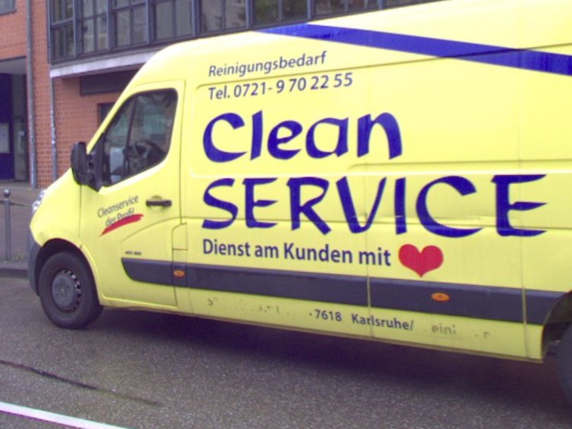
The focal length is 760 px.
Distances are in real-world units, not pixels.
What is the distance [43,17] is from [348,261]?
16.8 meters

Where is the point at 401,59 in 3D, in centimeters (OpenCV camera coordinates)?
(71, -95, 488)

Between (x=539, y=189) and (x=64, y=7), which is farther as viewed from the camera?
(x=64, y=7)

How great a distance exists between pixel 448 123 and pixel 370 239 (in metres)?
0.85

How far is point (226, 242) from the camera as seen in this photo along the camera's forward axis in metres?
5.53

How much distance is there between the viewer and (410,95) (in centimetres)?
484

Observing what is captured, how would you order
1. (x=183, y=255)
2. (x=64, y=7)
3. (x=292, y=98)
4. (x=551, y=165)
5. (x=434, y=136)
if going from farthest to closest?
(x=64, y=7)
(x=183, y=255)
(x=292, y=98)
(x=434, y=136)
(x=551, y=165)

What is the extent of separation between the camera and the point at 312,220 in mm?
5137

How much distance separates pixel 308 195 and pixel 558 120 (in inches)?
61.5

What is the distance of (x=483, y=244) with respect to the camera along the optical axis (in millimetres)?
4607

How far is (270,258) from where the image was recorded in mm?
5321

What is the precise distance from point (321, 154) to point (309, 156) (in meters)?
0.09

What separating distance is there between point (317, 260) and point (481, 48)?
1641mm

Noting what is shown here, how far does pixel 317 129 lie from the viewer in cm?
513

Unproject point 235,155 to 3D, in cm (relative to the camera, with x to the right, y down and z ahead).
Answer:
(-37, -41, 547)

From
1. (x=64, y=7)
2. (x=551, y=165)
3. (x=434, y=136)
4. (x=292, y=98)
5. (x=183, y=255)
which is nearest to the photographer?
(x=551, y=165)

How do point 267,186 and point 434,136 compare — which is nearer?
point 434,136

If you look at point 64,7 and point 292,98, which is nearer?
point 292,98

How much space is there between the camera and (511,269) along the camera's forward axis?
4537mm

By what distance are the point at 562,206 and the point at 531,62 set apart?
0.80 metres

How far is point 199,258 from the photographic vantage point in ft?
18.5

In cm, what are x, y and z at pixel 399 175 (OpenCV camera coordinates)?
(69, -24, 488)

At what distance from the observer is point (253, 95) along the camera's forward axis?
5.43 meters
